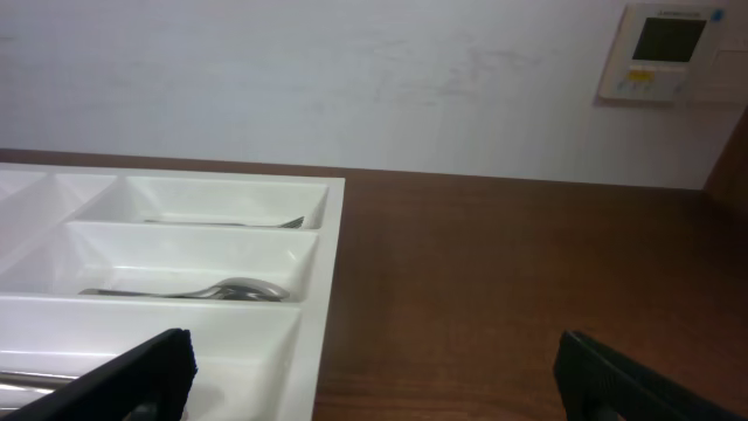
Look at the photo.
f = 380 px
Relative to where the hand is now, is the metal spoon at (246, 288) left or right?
left
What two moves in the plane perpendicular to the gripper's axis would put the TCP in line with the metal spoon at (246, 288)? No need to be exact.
0.12 m to the left, 0.15 m down
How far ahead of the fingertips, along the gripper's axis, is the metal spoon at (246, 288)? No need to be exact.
0.22 m
